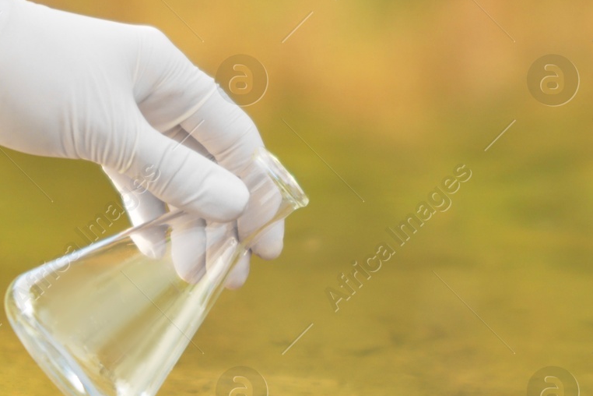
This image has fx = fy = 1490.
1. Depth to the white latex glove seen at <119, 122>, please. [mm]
Depth: 665mm.
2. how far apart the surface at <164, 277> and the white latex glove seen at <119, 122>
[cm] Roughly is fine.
The distance is about 7cm.
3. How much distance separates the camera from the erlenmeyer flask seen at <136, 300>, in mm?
I'd say 657mm.
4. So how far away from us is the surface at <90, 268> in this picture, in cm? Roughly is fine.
Somewhere near 65cm.
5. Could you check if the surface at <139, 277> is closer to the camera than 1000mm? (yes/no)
yes
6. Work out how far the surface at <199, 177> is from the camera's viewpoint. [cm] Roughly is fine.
Its depth is about 67cm.
